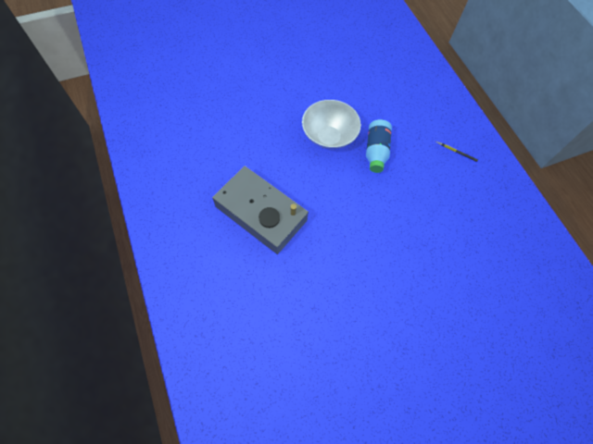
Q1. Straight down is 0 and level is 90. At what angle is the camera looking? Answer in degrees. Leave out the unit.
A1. 25

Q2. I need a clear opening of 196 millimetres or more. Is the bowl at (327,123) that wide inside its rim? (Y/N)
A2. N.

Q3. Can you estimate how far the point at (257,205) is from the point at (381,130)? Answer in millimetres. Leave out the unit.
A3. 319

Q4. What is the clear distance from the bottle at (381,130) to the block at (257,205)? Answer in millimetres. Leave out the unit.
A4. 176

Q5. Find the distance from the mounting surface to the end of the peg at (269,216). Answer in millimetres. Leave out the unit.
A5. 9

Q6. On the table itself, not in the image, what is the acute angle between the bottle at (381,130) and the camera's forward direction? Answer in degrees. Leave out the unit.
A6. 5

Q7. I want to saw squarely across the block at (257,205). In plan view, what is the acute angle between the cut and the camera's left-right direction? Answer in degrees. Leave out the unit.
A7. 56

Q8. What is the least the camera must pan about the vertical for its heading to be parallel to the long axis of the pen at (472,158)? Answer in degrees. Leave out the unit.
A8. 65

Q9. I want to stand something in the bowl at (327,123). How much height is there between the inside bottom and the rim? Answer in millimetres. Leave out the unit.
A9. 46

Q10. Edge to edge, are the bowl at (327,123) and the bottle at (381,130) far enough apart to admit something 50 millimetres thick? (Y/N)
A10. N.

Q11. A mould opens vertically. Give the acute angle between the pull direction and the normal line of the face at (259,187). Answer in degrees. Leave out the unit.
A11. 0

